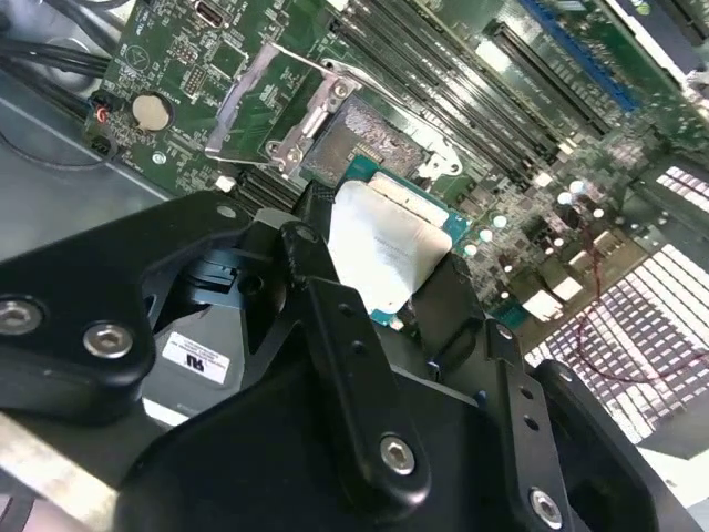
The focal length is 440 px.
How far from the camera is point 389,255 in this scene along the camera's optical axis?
152 millimetres

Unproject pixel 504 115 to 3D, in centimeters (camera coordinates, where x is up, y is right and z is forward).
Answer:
(8.5, 8.7, 25.2)

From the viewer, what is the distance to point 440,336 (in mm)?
138

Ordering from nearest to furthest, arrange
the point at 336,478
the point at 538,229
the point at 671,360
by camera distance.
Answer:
the point at 336,478 < the point at 671,360 < the point at 538,229

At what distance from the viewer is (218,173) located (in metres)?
0.27

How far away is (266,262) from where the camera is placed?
0.357 ft

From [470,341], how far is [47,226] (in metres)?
0.19

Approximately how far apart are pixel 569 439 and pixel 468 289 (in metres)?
0.05

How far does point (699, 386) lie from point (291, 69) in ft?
0.84

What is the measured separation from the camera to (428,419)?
0.08 m

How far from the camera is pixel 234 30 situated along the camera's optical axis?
23.0 centimetres

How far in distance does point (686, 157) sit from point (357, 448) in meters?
0.28

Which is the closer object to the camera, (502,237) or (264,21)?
(264,21)

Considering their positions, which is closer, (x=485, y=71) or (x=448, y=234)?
(x=448, y=234)

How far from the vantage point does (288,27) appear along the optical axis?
229 millimetres

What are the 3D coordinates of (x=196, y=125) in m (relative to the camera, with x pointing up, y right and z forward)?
(0.080, -0.091, 0.255)

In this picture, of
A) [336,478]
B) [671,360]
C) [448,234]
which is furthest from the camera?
[671,360]

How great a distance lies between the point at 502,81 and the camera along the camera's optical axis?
242 millimetres

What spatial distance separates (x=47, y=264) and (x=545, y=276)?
28.8 centimetres

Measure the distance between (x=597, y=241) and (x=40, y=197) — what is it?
1.033 ft

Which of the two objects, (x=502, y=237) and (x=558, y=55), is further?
(x=502, y=237)

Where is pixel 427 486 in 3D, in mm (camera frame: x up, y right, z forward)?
(-32, 11, 62)

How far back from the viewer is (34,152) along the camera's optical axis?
23.0 centimetres
